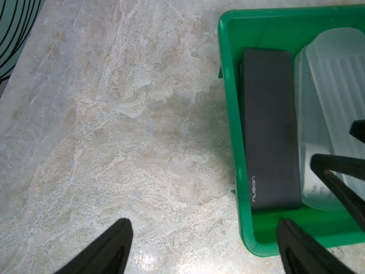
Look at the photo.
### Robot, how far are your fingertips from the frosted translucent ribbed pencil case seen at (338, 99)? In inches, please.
8.8 in, roughly.

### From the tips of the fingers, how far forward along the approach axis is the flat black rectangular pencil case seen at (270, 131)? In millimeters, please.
116 mm along the approach axis.

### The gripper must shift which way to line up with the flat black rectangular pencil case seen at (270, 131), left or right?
That's right.

